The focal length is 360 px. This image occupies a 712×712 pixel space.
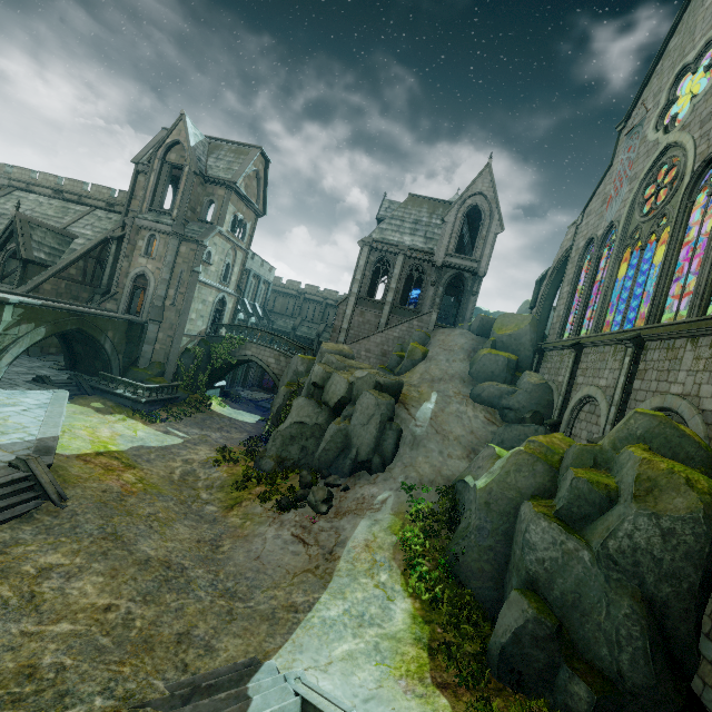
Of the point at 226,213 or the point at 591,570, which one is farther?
the point at 226,213

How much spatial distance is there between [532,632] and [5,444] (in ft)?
61.1

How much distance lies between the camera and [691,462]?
990 cm

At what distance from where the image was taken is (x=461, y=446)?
18.1m

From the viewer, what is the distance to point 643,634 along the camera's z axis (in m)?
7.66

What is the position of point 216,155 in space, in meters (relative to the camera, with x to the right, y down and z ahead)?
(-12.37, -17.79, 31.55)

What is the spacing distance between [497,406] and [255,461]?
1442 cm

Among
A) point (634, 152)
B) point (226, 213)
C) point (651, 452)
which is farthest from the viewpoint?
point (226, 213)

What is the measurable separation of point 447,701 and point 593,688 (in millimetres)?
3138

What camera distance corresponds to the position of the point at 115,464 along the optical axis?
53.3 feet

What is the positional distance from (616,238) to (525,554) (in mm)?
17544

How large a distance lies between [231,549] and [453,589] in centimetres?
790

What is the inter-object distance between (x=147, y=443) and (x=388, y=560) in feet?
50.6

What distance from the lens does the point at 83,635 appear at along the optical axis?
8156 mm

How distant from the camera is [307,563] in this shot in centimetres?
1250

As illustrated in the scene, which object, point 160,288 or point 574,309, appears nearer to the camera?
point 574,309

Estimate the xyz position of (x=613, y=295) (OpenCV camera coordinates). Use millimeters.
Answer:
(13350, -3143, 18453)

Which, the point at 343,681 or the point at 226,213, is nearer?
the point at 343,681

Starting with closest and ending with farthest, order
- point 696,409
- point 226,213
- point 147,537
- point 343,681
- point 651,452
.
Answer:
point 343,681 < point 651,452 < point 696,409 < point 147,537 < point 226,213

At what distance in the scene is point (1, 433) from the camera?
14391mm

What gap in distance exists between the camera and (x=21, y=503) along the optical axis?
11.5m

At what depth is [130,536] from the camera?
1177 cm

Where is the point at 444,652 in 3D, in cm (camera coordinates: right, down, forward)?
(239, 801, 962)
